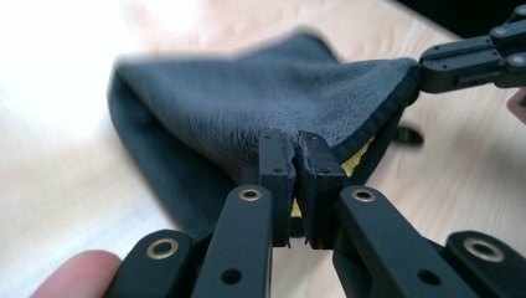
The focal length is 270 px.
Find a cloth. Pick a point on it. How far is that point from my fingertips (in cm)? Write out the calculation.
Where the fingertips would meet: pixel (287, 153), depth ~ 11.2 cm
Cloth: pixel (196, 106), depth ~ 15.9 cm
Forward = object depth - fingertip depth = 15.9 - 11.2 = 4.7 cm
Right of the fingertips ~ -4.9 cm
Down from the fingertips ~ -2.7 cm
Distance = sqrt(forward**2 + right**2 + down**2) = sqrt(4.7**2 + (-4.9)**2 + (-2.7)**2) = 7.3 cm
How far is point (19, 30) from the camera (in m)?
0.211
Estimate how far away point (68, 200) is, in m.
0.145
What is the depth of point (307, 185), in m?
0.085
